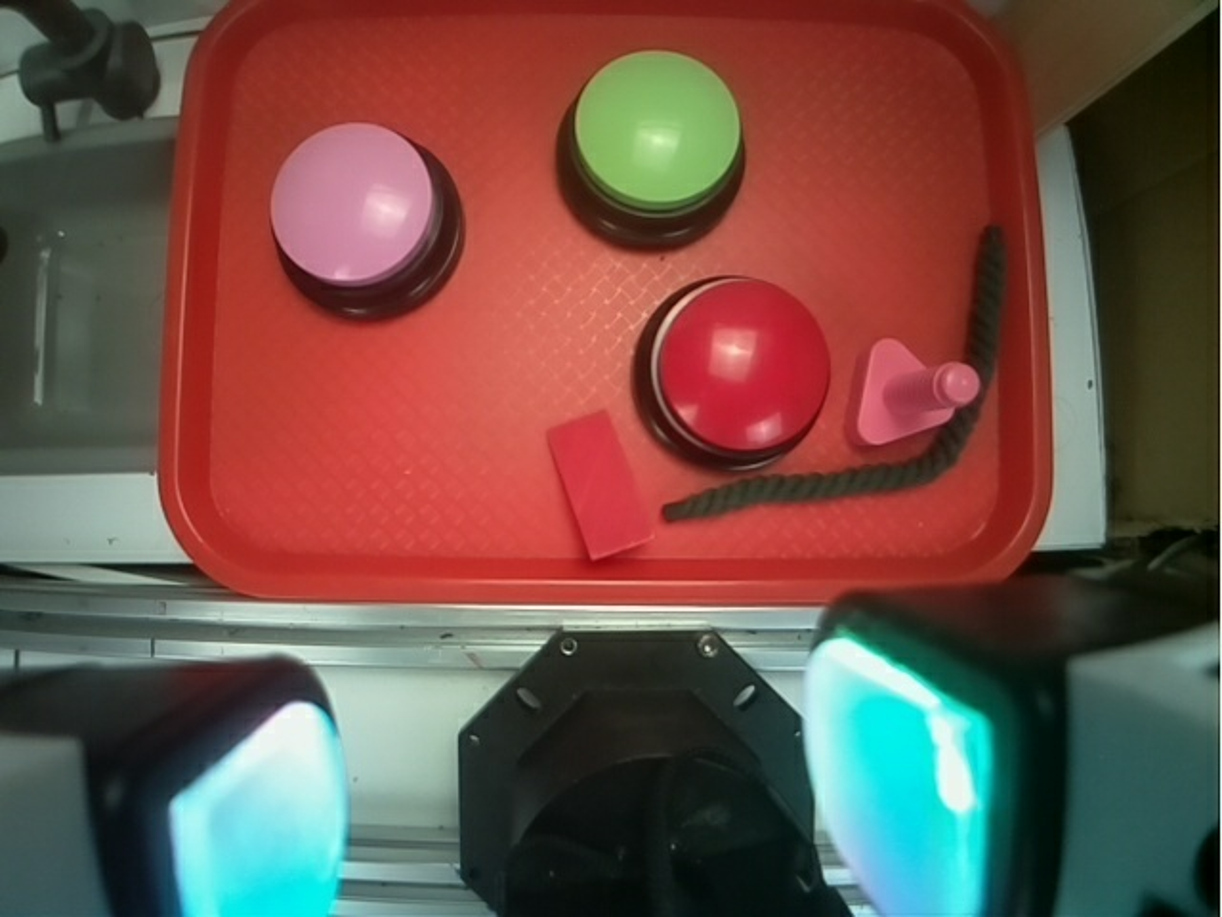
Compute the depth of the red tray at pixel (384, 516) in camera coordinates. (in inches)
Looks like 11.2in.
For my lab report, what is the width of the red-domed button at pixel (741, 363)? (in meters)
0.073m or so.
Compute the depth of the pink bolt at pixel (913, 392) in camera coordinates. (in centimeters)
Its depth is about 26.9cm.
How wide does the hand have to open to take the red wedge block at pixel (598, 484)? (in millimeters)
Maybe 31mm.
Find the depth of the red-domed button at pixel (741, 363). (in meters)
Its depth is about 0.258m.
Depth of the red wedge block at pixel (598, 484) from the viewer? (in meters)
Roughly 0.283m from the viewpoint.
